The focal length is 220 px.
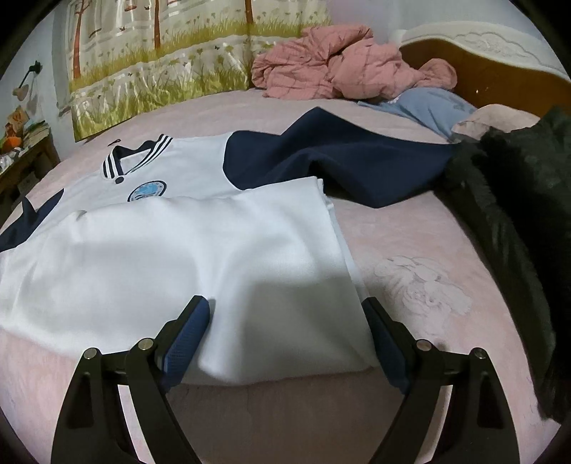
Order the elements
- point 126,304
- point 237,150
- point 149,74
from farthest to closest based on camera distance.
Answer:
point 149,74 > point 237,150 > point 126,304

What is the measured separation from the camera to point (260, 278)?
12.1cm

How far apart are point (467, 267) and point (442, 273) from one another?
32mm

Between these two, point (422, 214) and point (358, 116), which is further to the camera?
point (358, 116)

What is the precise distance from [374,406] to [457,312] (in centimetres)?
8.4

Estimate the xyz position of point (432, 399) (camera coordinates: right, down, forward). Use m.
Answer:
(0.042, 0.046, 0.040)

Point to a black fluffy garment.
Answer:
[518, 221]

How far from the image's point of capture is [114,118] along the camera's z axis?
826 millimetres

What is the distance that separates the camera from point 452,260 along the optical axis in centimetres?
14.1

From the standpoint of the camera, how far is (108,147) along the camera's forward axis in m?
0.510

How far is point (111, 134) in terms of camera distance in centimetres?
69.9

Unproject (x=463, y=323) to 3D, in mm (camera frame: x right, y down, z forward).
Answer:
(117, 55, 101)

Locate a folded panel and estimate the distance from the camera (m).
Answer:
(200, 250), 0.140 m

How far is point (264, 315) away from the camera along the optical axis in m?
0.108

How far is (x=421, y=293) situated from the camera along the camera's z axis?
0.406 feet

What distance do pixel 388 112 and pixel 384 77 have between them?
0.437 feet

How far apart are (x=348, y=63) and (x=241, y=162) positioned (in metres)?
0.628

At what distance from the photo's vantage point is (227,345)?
9.8cm

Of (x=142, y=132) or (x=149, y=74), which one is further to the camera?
(x=149, y=74)
